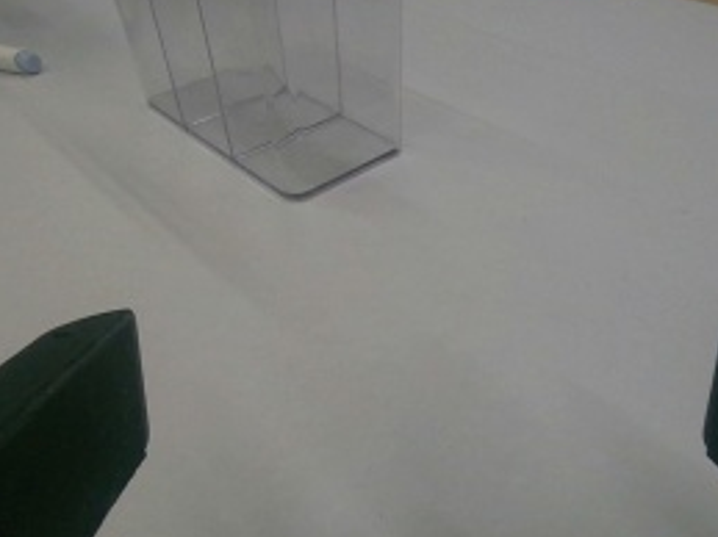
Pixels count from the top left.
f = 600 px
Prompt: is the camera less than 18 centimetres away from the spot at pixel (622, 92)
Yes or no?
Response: no

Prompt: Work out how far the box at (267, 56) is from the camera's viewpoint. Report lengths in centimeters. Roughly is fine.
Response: 22

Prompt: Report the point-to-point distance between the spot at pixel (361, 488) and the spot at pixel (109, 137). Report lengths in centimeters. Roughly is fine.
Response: 21

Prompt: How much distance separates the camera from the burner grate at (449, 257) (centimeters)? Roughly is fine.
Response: burner grate not found

